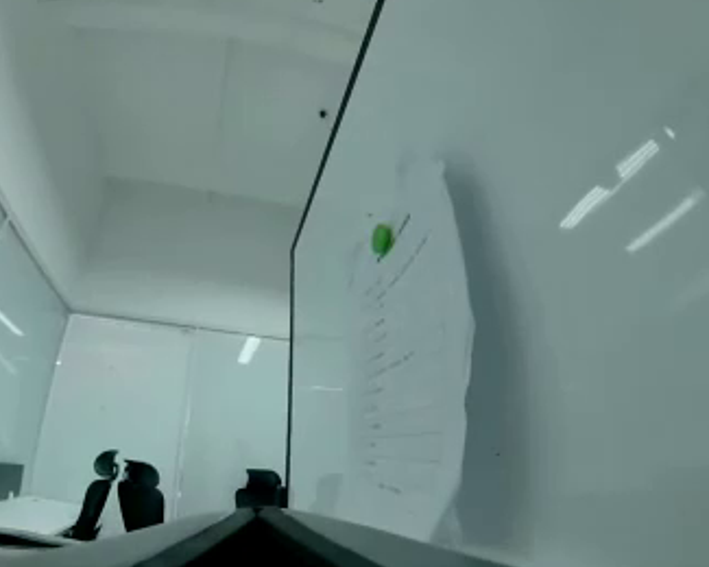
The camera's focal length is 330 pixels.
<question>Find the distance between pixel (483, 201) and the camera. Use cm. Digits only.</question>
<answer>21.6</answer>
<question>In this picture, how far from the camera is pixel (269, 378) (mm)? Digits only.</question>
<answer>2679</answer>
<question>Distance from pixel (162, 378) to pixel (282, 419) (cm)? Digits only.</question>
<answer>107.8</answer>
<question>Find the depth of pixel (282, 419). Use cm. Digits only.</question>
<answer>255.1</answer>
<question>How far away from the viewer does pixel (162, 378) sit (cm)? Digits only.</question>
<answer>226.9</answer>
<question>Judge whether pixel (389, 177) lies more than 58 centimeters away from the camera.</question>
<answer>No</answer>
